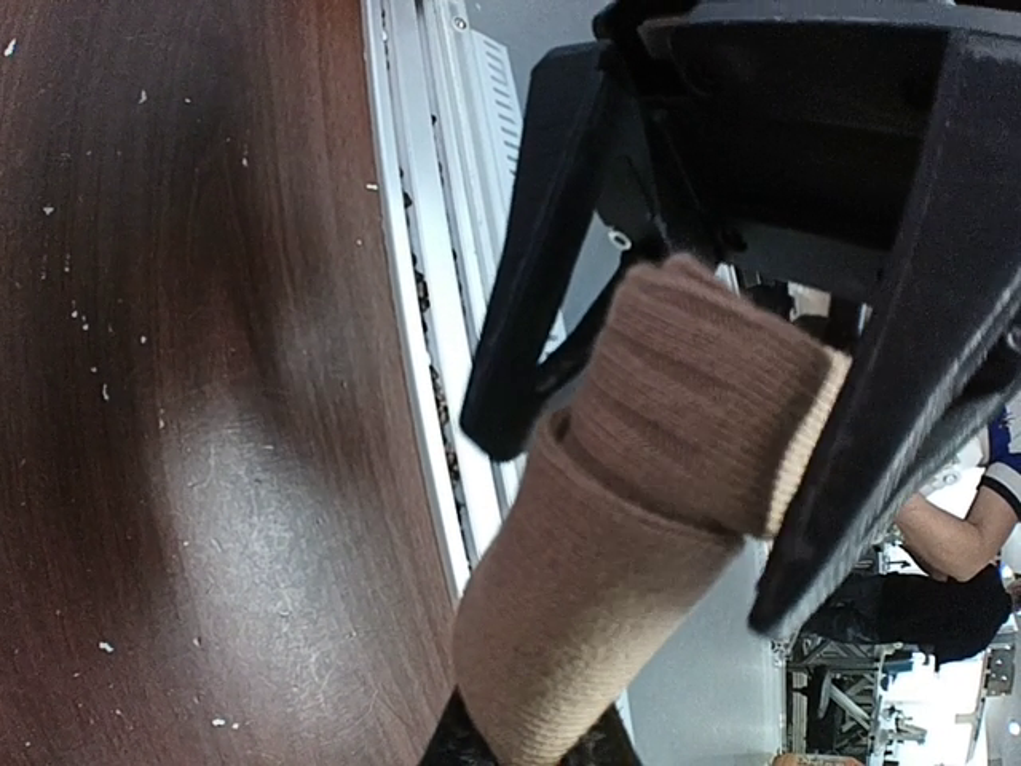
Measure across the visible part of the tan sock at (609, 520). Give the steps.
Actual span ≈ 2.5 cm
Endpoints: (526, 472), (714, 580)
Span in the image = sqrt((714 - 526)^2 + (580 - 472)^2) = 217 px
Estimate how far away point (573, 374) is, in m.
0.105
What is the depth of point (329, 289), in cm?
22.2
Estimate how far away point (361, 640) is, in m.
0.206
